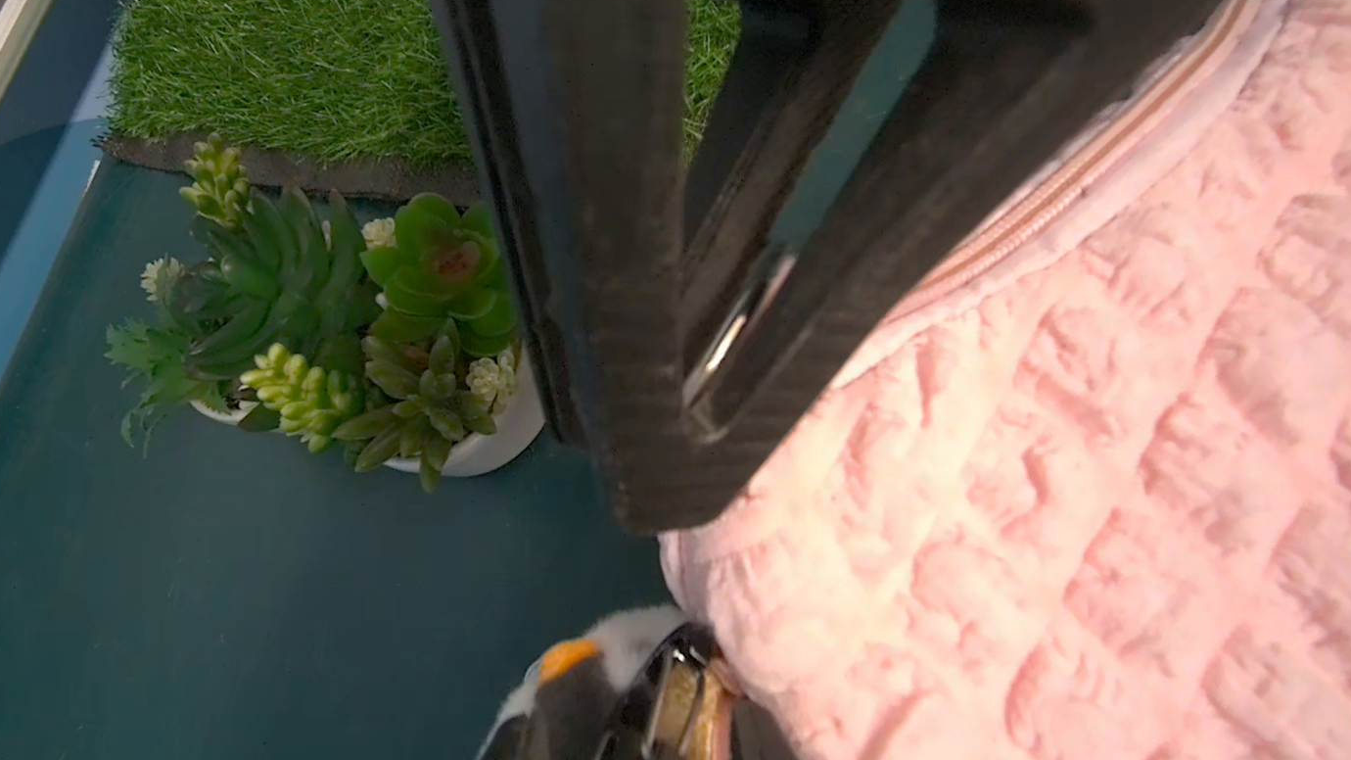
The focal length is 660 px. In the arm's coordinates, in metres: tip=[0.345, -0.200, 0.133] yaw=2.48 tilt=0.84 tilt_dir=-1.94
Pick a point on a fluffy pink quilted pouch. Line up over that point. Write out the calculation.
Fluffy pink quilted pouch: pixel (1143, 586)
Going straight down, the gripper lands at: (758, 644)
Gap right in the picture ≈ 0.078 m
Gap up in the picture ≈ 0.016 m
Picture right, in the arm's axes = (cos(yaw), sin(yaw)) = (cos(2.48), sin(2.48)) = (-0.789, 0.614)
Picture up, in the arm's axes = (-sin(yaw), cos(yaw)) = (-0.614, -0.789)
Move = gap right × picture right + gap up × picture up = 0.078 × (-0.789, 0.614) + 0.016 × (-0.614, -0.789) = (-0.071, 0.035) m
New position = tip + move = (0.345, -0.200) + (-0.071, 0.035) = (0.274, -0.165) m
Length of the move = √((-0.071)² + 0.035²) = 0.079 m
Lined up before the move (within 0.02 m)? 0.079 ≥ 0.02, so no
